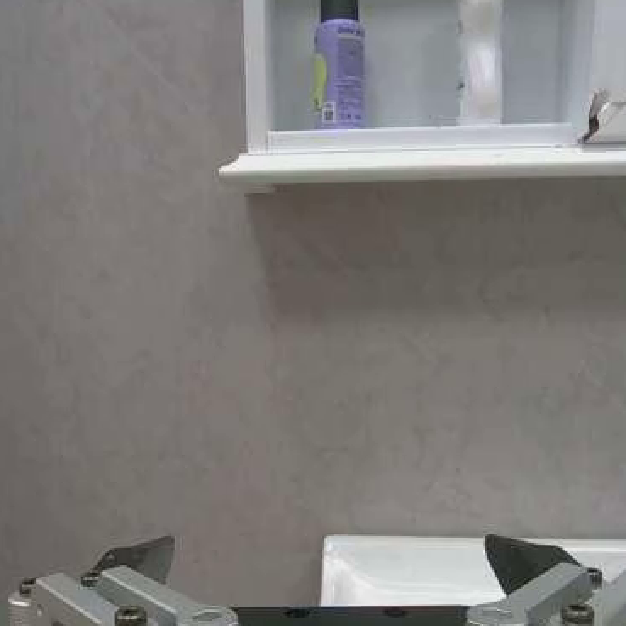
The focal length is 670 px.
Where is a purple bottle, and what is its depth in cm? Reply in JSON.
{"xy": [340, 34], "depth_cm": 56.4}
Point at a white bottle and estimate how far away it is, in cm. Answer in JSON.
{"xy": [480, 99], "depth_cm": 56.7}
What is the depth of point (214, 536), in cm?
75.9
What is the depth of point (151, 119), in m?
0.667
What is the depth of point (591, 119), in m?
0.526
